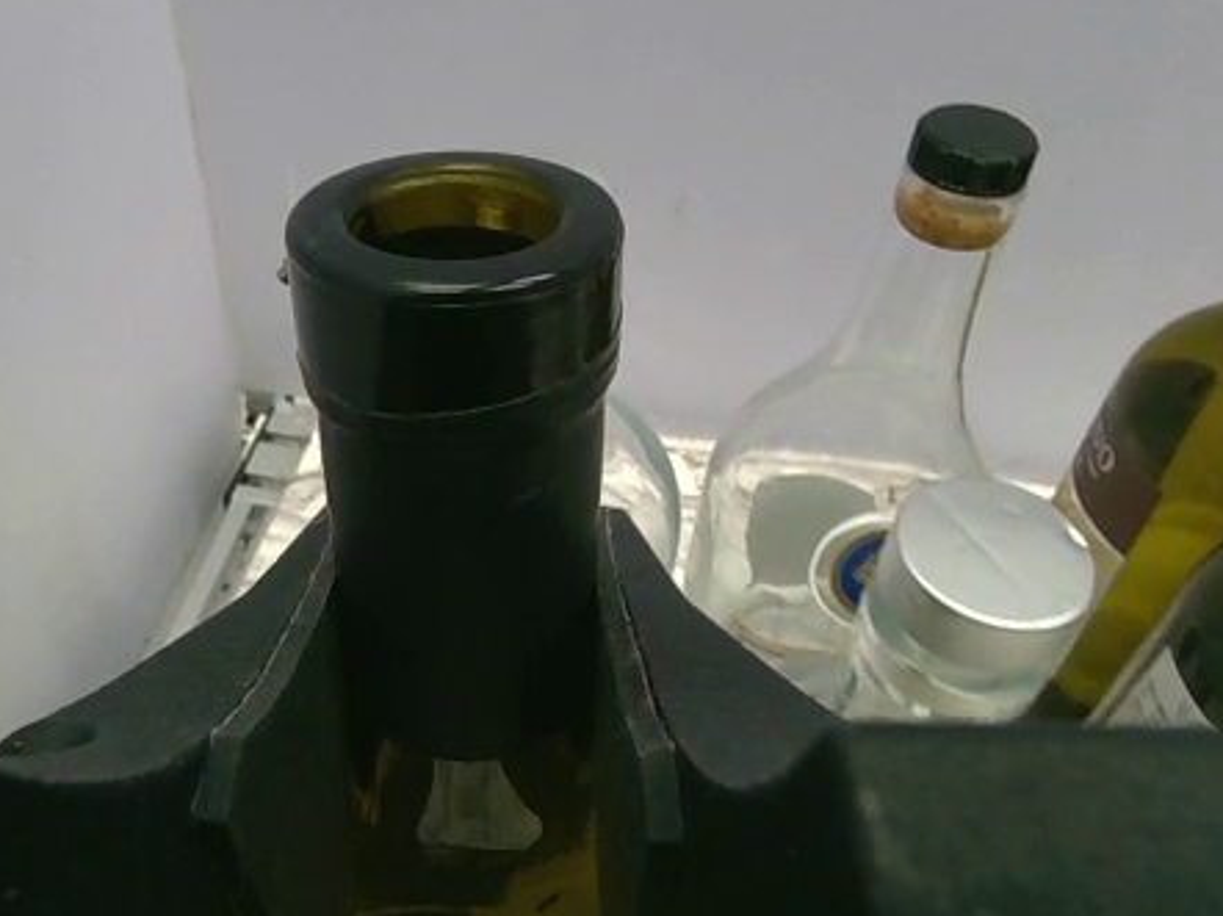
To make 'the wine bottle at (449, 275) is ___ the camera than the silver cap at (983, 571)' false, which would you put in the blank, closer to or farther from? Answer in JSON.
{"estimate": "farther from"}
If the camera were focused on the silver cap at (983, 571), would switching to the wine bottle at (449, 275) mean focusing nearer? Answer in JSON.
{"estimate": "yes"}
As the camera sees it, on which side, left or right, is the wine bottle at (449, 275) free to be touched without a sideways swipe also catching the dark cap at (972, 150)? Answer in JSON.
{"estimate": "left"}
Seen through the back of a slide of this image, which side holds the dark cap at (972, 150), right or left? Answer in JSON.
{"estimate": "left"}
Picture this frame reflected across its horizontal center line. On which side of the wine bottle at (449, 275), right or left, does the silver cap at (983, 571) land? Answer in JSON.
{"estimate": "right"}
